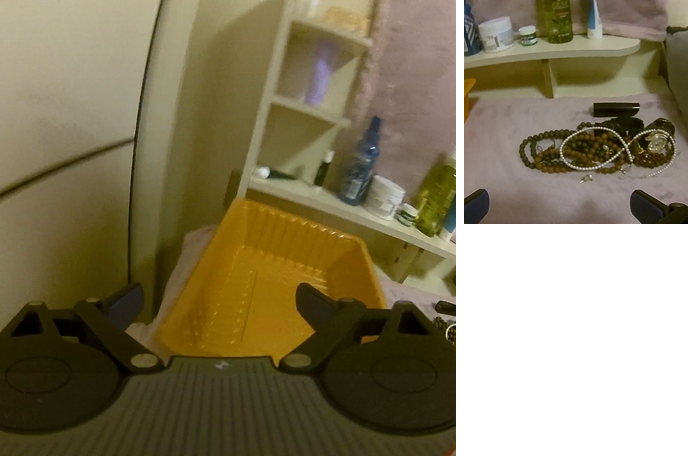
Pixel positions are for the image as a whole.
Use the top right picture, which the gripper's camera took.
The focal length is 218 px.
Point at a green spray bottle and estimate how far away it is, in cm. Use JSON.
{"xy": [556, 3], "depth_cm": 31.5}
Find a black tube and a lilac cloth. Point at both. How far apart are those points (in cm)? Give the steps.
Black tube: at (616, 109), depth ≈ 34.3 cm
Lilac cloth: at (508, 170), depth ≈ 29.5 cm
Offset across the image ≈ 18.8 cm
Depth offset = 34.3 − 29.5 = 4.8 cm
Total distance = √(offset across the image² + depth offset²) = √(18.8² + 4.8²) = 19.4 cm
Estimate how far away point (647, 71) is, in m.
0.438
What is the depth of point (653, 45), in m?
0.394
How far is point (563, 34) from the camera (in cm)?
35.4
